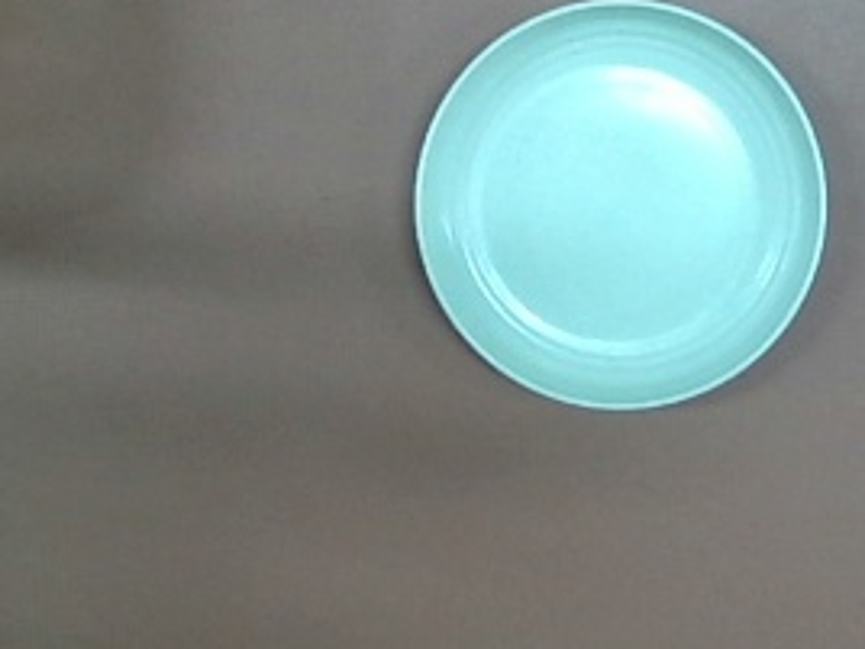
[request] Is it left or right that the pale green plate at (621, 205) needs to move in order to be horizontally centred in the image?
[reply] left
[request] Can you confirm whether the pale green plate at (621, 205) is narrower than 30 centimetres? Yes or no?
[reply] yes
